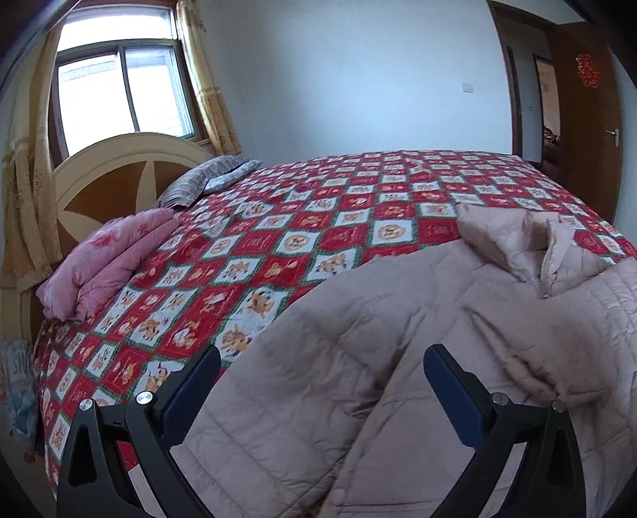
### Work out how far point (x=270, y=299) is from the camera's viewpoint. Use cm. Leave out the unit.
36.6

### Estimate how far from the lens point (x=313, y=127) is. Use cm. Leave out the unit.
193.3

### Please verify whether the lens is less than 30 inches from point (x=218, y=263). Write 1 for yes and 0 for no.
1

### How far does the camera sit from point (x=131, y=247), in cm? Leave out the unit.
57.6

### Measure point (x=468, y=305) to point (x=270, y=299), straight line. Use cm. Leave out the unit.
27.3

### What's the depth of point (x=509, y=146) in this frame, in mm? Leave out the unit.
1508

